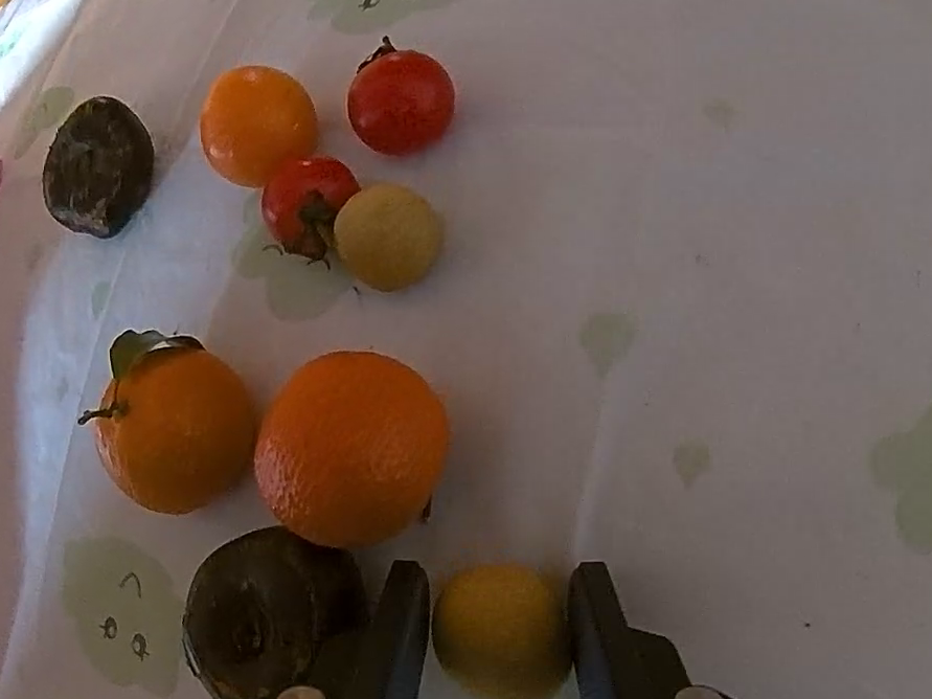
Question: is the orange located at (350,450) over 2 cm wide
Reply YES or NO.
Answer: YES.

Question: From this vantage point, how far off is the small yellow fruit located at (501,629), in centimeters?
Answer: 11.2 cm.

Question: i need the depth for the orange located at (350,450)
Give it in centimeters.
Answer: 11.4 cm or so.

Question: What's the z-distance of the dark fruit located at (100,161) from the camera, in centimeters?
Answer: The dark fruit located at (100,161) sits about 17.9 cm away.

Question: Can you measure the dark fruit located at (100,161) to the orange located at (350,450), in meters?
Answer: It comes to 0.157 m.

